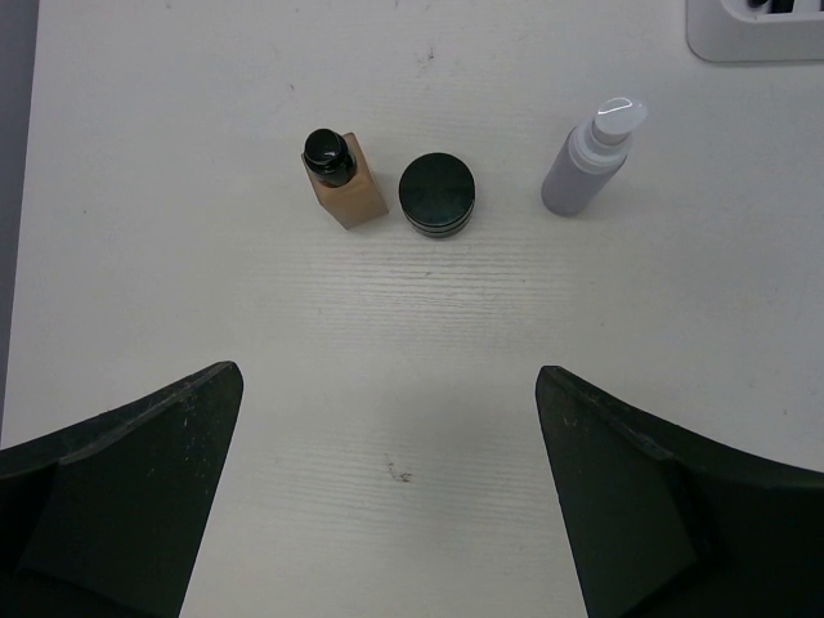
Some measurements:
If the arm on the image's left takes whichever of the two is further left, which does it take, the pale bottle at pixel <586, 168> or the loose black compact?
Options: the pale bottle | the loose black compact
Answer:
the loose black compact
Does a push to the left in the image carry the tan bottle at pixel <348, 187> away from or toward the pale bottle at pixel <586, 168>?
Options: away from | toward
Answer:
away from
